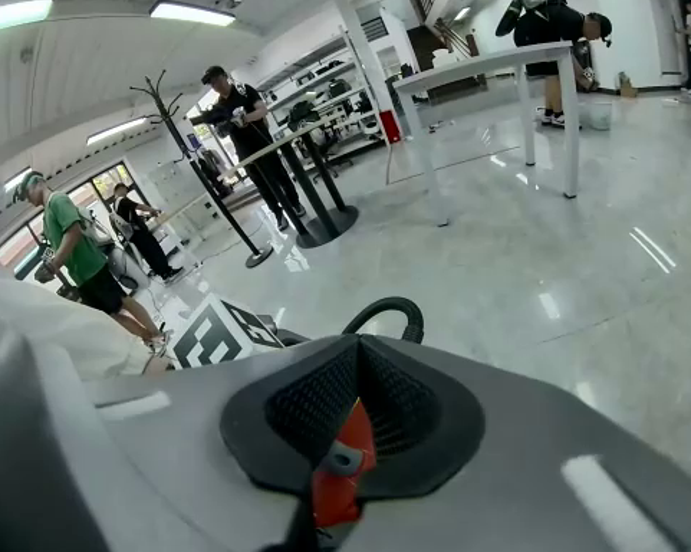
Q1. Which is nearer to the camera, would you say: the spot at 499,124 or the spot at 207,263?
A1. the spot at 499,124

Q2. Say the depth of the spot at 382,99. Round it.
A2. 2.7m

Q3. Out of the spot at 223,245 and the spot at 448,177, which is closer in?
A3. the spot at 448,177

Q4. Tell me the distance between the camera and the spot at 318,89. Round it.
A4. 2.9m

Q5. Measure the straight-line distance from the spot at 448,177 to the spot at 499,124. Round it.
A5. 1.4m

Q6. Give me the depth of the spot at 242,209. Round it.
A6. 4.0m

